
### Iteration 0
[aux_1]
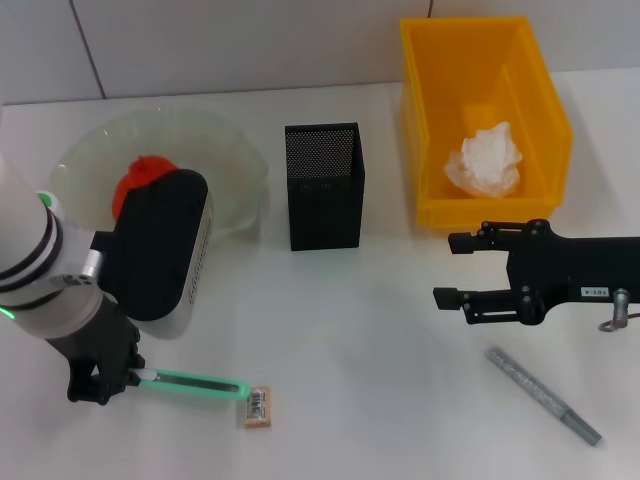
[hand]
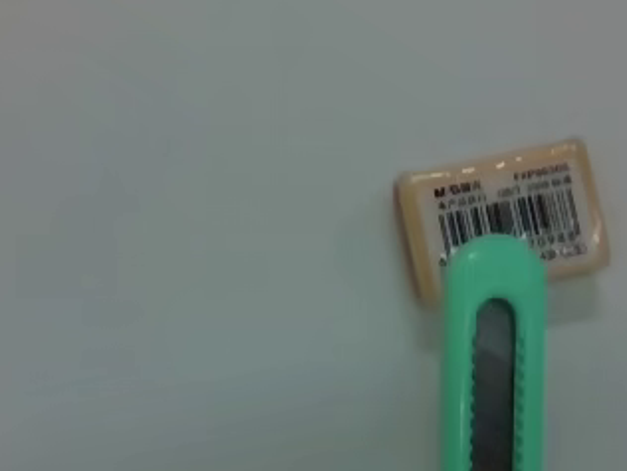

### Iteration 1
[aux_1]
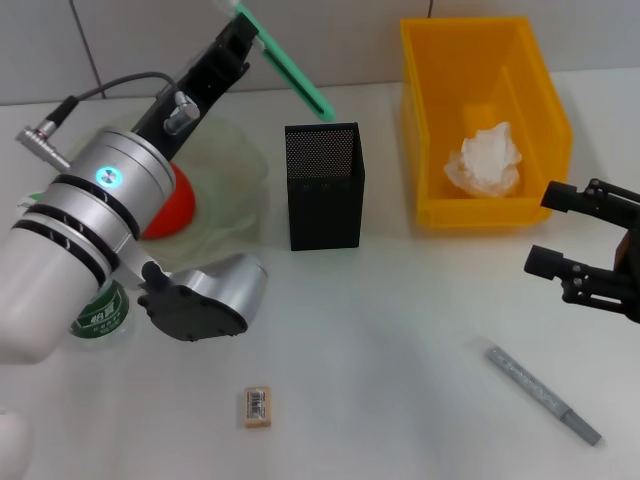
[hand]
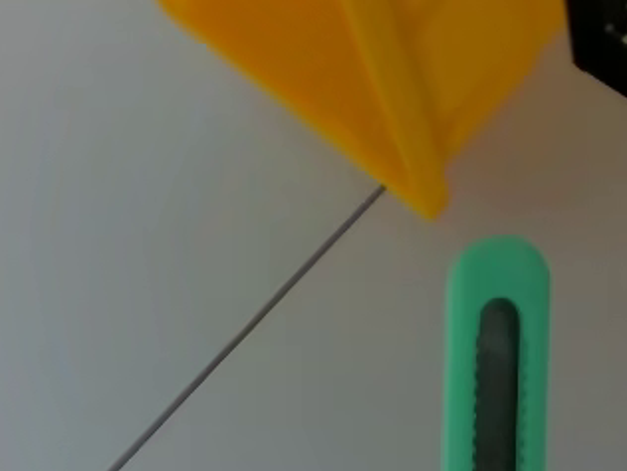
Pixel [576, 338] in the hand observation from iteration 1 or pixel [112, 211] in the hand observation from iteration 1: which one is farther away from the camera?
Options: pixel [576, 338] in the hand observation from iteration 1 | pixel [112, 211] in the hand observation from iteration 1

pixel [112, 211] in the hand observation from iteration 1

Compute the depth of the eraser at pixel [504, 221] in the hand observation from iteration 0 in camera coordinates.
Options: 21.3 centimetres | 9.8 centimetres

21.3 centimetres

